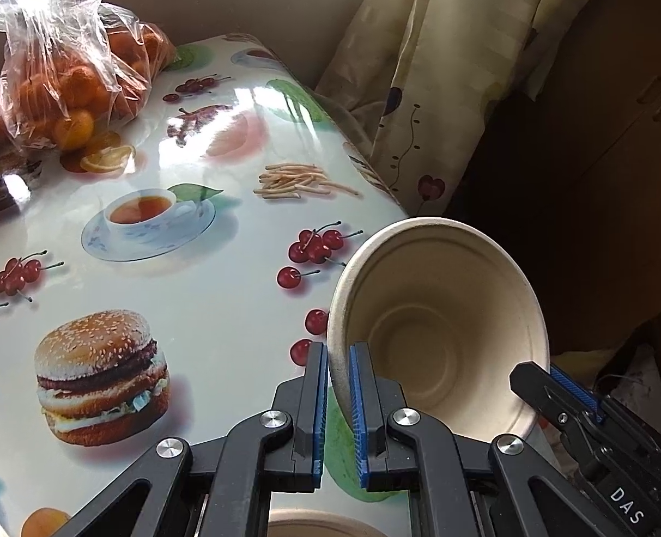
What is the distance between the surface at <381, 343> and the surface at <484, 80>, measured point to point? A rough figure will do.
about 15 inches
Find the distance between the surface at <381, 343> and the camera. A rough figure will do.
about 7 inches
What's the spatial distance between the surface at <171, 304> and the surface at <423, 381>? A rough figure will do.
about 7 inches
